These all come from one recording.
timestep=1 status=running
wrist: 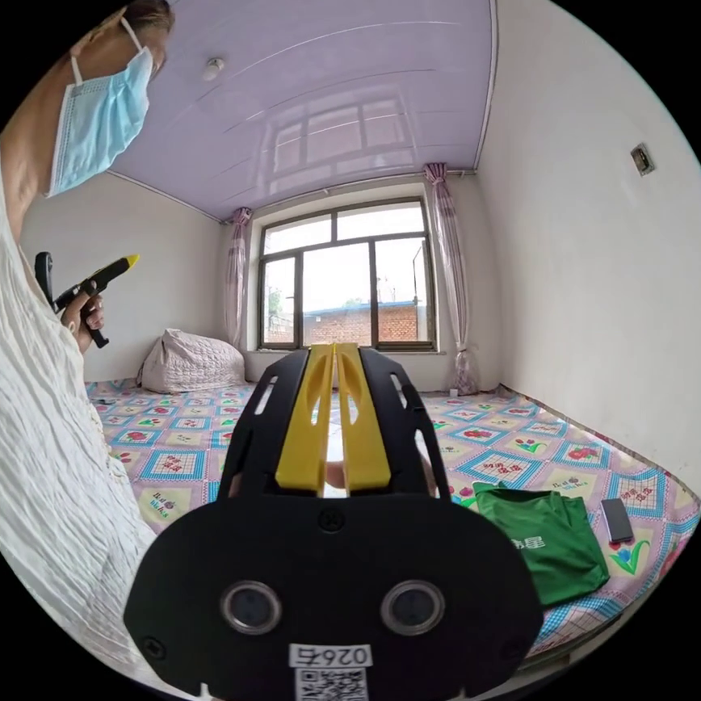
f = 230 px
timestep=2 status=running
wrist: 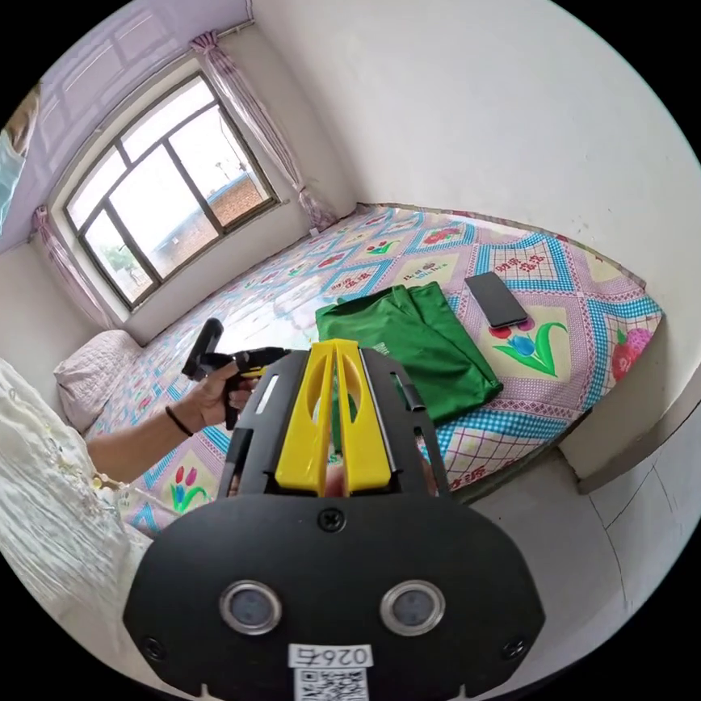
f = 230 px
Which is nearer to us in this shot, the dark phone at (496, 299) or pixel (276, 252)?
The dark phone at (496, 299).
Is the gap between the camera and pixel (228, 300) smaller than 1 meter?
No.
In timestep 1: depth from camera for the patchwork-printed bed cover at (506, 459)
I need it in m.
About 0.74 meters.
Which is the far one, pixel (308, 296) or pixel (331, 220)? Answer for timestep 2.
Pixel (331, 220).
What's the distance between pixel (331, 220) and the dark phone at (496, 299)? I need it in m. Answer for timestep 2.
About 1.86 meters.
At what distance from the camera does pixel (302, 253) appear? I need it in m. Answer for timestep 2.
About 1.50 meters.
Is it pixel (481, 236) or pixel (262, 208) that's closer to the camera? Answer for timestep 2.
Pixel (481, 236).
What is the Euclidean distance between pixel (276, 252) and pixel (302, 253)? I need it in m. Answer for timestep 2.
About 0.65 meters.
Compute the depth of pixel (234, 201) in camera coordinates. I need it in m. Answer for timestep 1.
About 2.42 meters.
